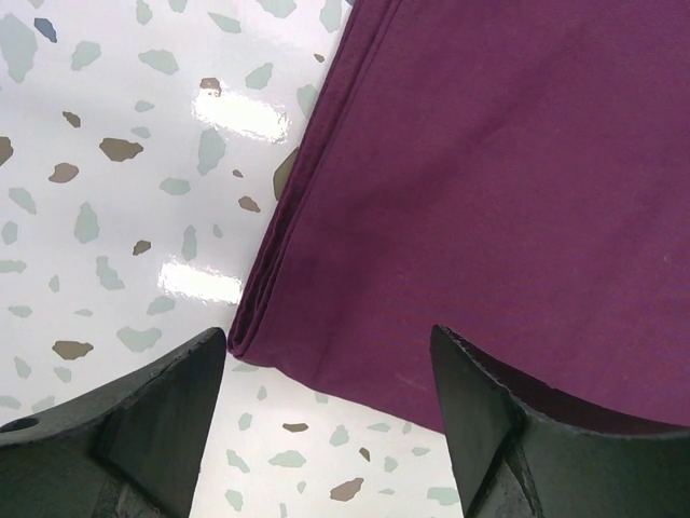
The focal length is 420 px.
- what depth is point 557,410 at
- 7.5 centimeters
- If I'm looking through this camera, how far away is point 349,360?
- 22.8 centimeters
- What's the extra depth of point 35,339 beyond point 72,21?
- 3.0 centimeters
